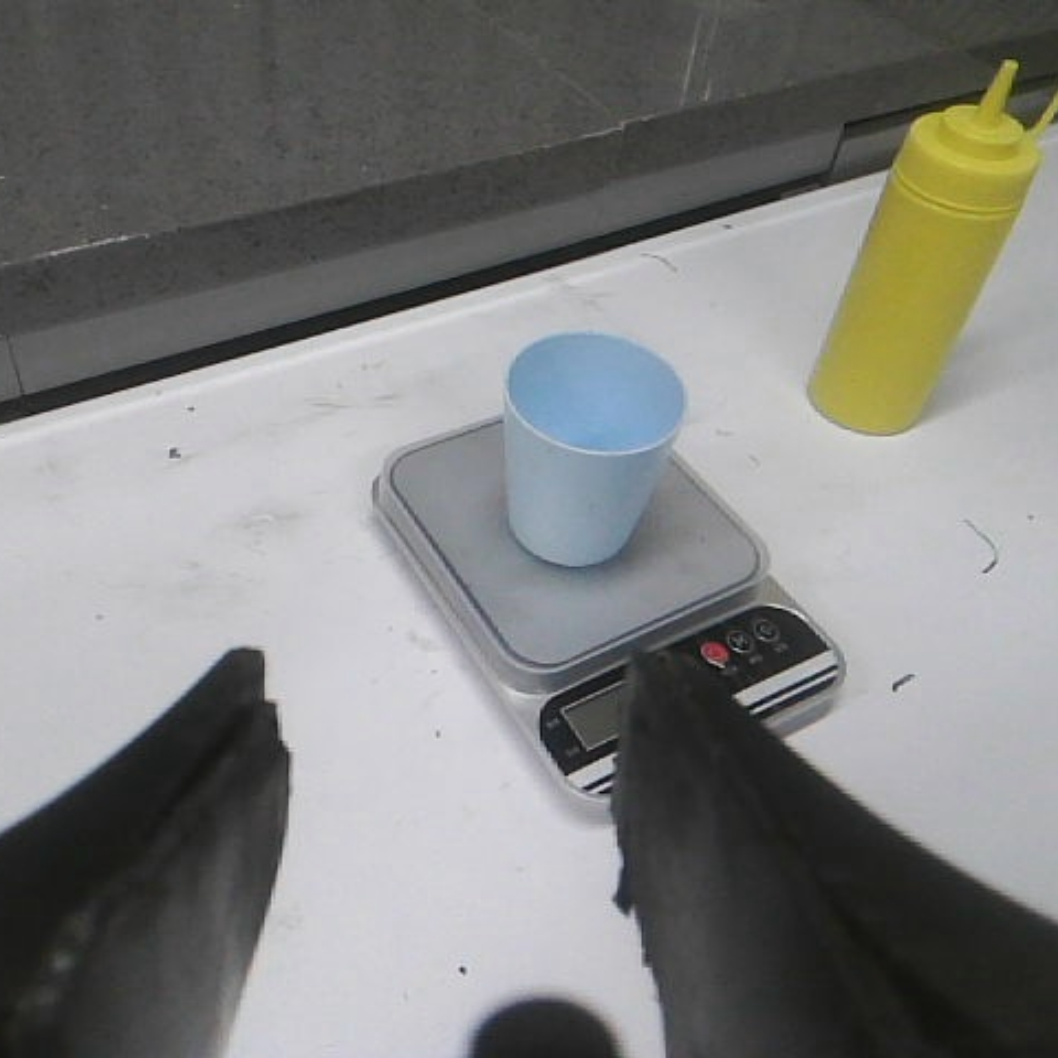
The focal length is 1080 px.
Give me the depth of the scale. -> Maybe 45.4cm.
Depth estimate for the bottle, please. -> Maybe 50.0cm.
How wide do my fingers need to spread to hold the cup? -> It measures about 6.6cm.
Sanity check: how long is the cup really? -> That's around 9.8cm.
For the log: distance between the scale at (x=547, y=629) and the bottle at (x=964, y=166)? -> 28.8cm or so.
how far away is the cup from the camera in this shot -> Roughly 48.2cm from the viewpoint.
